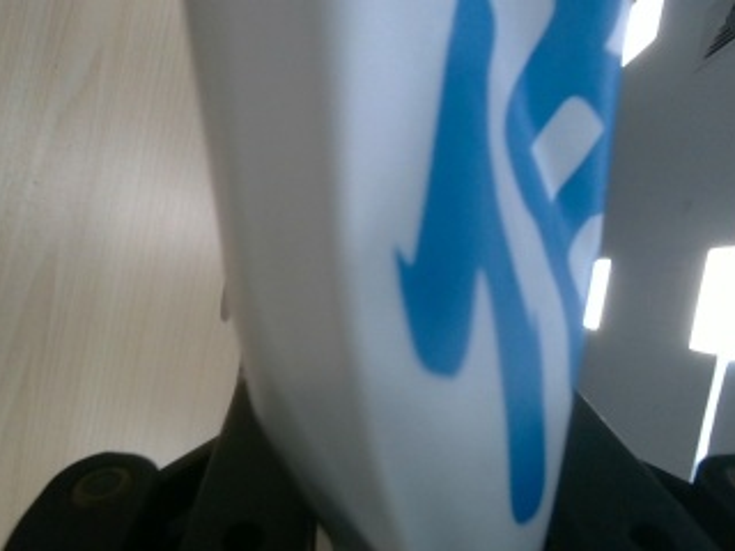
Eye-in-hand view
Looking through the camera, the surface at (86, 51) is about 20cm away.
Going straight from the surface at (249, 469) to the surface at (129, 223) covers 24cm.
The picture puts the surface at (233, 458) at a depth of 6cm.
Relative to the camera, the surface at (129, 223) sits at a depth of 27cm.
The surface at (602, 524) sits 6cm from the camera.
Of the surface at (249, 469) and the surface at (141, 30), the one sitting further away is the surface at (141, 30).
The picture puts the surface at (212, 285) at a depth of 43cm.
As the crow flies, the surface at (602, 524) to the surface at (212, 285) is 41cm.
